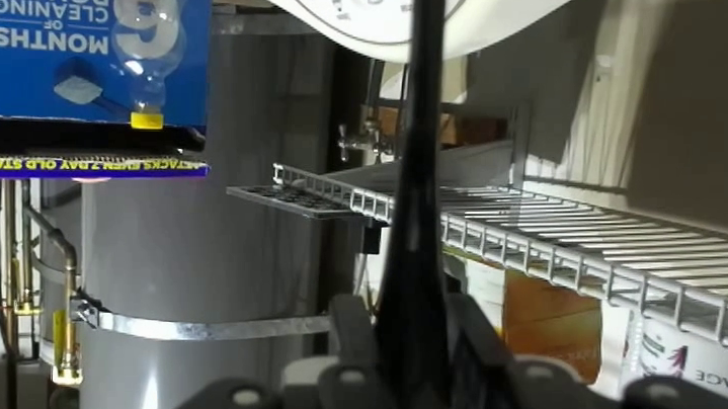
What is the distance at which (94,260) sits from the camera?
1226 millimetres

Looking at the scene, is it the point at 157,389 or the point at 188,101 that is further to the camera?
the point at 157,389

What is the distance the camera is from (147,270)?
116.0 cm

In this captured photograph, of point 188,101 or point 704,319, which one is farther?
point 188,101

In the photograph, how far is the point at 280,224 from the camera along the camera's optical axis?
1204 millimetres

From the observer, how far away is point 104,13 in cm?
78.2

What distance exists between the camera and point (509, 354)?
0.447ft

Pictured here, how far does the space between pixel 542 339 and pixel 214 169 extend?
69.3 cm

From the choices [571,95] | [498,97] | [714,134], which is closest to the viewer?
[714,134]

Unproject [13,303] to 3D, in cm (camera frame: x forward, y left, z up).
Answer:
(176.4, 87.7, -24.6)

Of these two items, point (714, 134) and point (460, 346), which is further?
point (714, 134)

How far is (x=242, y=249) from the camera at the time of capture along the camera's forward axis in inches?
46.17

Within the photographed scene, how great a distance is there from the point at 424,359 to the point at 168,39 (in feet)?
2.39

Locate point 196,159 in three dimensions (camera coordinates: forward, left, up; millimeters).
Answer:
(848, 194, 52)

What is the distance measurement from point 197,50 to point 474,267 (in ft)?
1.36

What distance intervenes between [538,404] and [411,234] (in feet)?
0.15

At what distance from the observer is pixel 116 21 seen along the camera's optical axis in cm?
78.9

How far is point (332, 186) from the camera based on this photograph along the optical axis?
0.79 meters

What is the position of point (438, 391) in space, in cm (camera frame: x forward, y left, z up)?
(15.4, -1.5, -3.9)

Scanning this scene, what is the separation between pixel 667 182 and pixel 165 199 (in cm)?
71.2

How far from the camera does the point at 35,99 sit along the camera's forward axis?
75.9 cm

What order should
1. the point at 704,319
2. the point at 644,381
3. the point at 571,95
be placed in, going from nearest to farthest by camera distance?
the point at 644,381 < the point at 704,319 < the point at 571,95

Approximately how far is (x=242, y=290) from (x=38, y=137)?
489 millimetres
